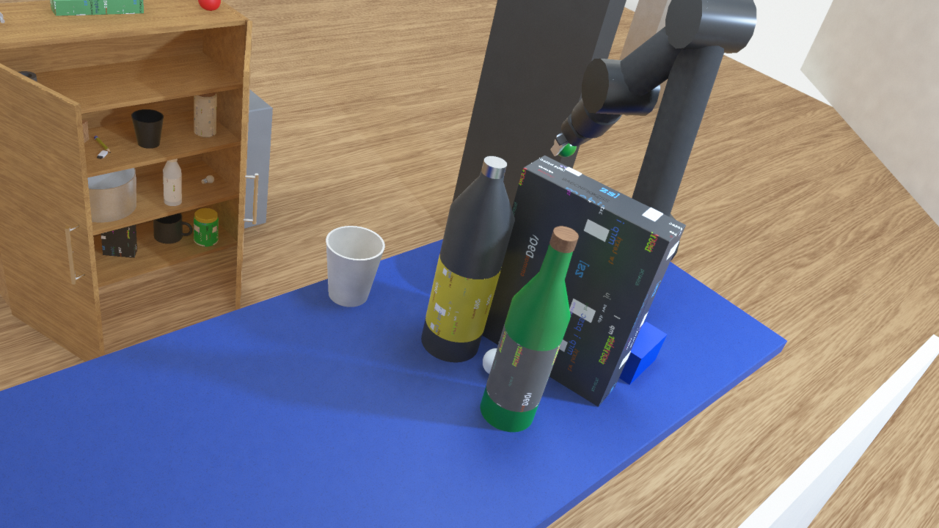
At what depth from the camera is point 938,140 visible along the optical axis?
407.1cm

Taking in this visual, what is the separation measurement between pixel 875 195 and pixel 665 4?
152.1 centimetres

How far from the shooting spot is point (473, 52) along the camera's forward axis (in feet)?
15.133

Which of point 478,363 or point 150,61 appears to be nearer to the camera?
point 478,363

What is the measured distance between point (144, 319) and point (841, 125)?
435.3 cm

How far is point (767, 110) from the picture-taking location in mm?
4842

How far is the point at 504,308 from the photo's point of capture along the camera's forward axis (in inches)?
44.81

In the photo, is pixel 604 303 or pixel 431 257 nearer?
pixel 604 303

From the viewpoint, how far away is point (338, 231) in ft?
3.824

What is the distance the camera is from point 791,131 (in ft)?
15.181

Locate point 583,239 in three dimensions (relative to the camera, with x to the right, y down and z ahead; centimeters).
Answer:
(15.0, -3.2, 101.2)

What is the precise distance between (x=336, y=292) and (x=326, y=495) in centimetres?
34.9

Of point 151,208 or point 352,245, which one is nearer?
point 352,245

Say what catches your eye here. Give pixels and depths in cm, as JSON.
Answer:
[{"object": "cup", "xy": [351, 272], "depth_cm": 112.7}, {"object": "block", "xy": [642, 352], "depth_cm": 114.6}]

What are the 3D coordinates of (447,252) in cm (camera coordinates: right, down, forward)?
(-3.0, -1.5, 103.5)

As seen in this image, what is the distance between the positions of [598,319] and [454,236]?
0.747 ft

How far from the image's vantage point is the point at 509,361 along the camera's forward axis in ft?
3.200

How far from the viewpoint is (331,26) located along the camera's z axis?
176.33 inches
